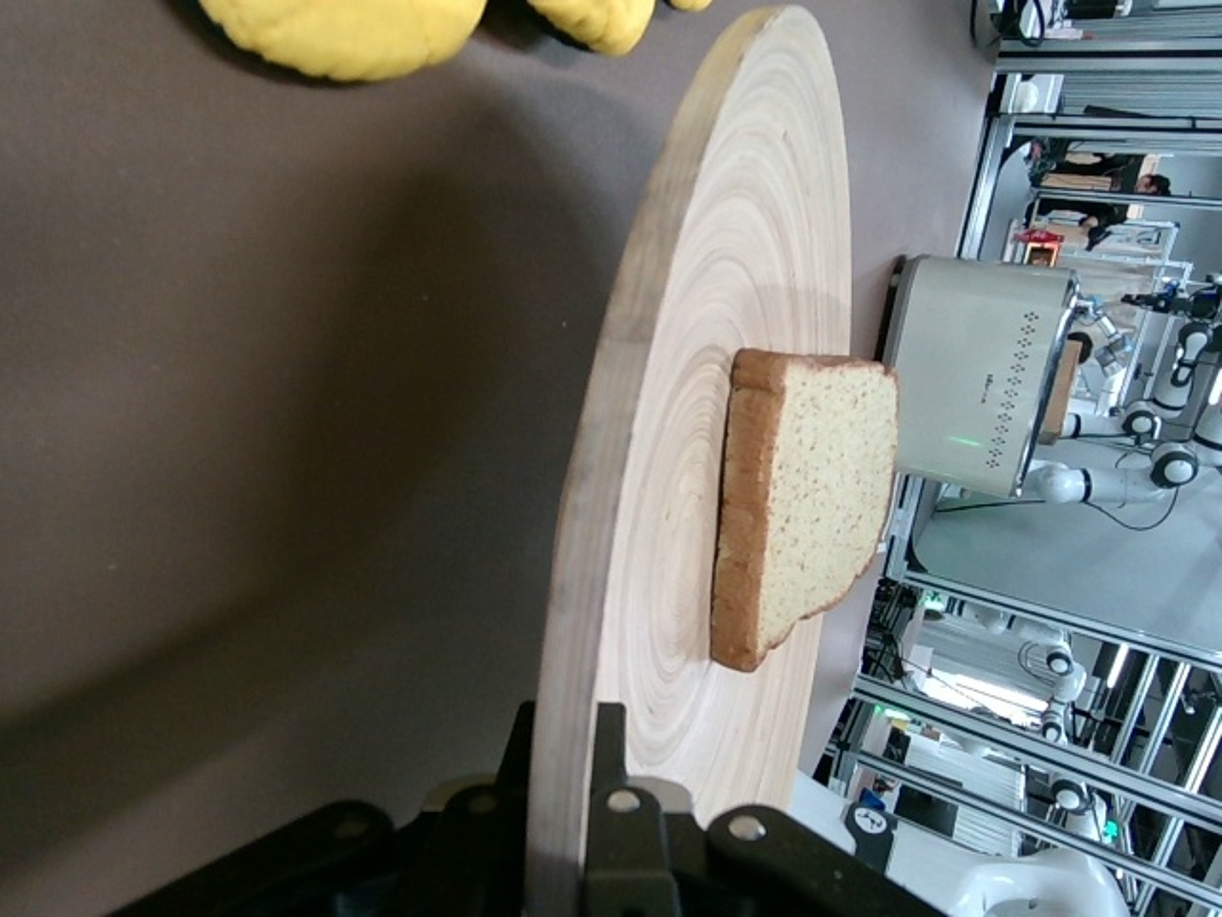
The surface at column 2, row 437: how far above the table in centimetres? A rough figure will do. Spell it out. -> Zero centimetres.
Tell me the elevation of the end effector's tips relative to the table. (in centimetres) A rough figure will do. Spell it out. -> Eight centimetres.
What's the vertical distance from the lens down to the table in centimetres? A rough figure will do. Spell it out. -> Fourteen centimetres.
